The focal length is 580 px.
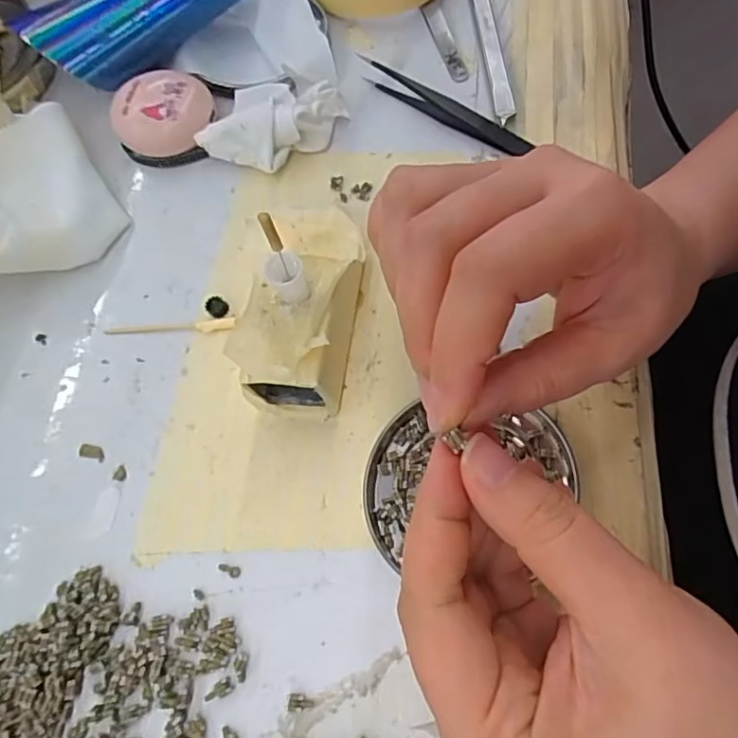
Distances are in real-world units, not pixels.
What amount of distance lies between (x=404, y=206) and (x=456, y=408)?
5.7 centimetres

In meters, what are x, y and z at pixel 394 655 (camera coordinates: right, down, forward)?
(0.011, 0.102, 0.207)

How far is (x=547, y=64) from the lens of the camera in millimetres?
294

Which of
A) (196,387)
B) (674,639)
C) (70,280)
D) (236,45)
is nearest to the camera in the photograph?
(674,639)

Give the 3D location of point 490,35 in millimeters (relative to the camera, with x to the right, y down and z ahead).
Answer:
(69, -185, 309)

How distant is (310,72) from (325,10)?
54 mm

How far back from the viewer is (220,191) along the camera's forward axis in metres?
0.307

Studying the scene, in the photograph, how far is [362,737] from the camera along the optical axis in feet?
0.655

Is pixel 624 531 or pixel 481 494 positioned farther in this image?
pixel 624 531

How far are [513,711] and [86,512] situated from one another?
190 millimetres

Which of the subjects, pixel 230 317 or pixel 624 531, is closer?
pixel 624 531

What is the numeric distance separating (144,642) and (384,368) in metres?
0.132

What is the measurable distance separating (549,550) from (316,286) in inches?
5.59

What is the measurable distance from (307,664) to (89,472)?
11.9 centimetres

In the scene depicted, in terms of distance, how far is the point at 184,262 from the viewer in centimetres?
29.4

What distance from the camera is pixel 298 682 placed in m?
0.211

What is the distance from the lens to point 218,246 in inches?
11.55

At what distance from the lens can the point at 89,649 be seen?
226mm

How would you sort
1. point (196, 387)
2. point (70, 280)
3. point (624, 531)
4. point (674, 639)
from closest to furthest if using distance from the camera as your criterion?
point (674, 639) → point (624, 531) → point (196, 387) → point (70, 280)

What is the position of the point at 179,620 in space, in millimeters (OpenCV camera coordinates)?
(-65, 91, 228)

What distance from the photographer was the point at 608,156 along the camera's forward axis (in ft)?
0.882

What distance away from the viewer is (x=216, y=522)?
240mm

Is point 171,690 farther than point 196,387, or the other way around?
point 196,387
